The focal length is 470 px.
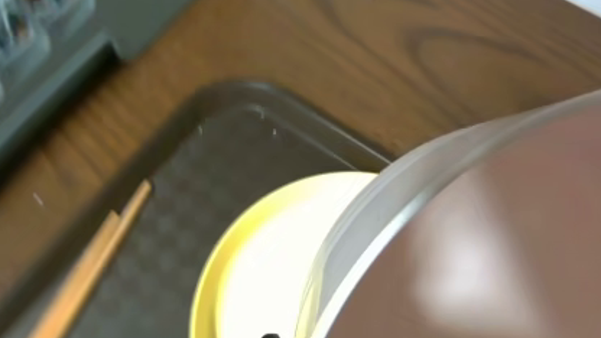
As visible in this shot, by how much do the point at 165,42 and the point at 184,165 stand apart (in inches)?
4.27

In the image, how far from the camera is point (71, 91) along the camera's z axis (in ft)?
1.053

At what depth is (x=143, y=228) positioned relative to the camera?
29.4cm

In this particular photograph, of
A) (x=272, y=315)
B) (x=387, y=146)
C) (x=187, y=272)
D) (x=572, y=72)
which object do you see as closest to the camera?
(x=272, y=315)

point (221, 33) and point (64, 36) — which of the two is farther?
point (221, 33)

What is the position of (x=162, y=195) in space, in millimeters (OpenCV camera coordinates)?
(-91, 18, 304)

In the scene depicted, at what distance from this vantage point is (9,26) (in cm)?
26.1

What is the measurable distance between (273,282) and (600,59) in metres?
0.292

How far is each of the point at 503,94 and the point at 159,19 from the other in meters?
0.258

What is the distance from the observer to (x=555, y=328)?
119mm

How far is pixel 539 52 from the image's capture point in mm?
360

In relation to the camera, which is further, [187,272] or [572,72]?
[572,72]

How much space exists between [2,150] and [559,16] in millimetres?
412

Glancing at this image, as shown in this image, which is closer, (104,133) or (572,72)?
(104,133)

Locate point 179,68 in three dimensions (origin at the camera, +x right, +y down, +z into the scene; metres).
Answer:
(-0.090, -0.074, 0.351)

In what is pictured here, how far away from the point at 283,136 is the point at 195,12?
13.3 cm

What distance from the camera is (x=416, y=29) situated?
368 mm

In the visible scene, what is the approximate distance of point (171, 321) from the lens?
0.270 m

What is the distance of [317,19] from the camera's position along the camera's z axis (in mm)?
371

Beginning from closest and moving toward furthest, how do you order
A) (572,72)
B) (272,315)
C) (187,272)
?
(272,315), (187,272), (572,72)

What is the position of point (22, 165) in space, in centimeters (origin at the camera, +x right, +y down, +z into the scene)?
(-19.2, -0.2, 31.5)

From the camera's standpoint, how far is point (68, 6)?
0.942ft

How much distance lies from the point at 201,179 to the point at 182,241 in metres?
0.044
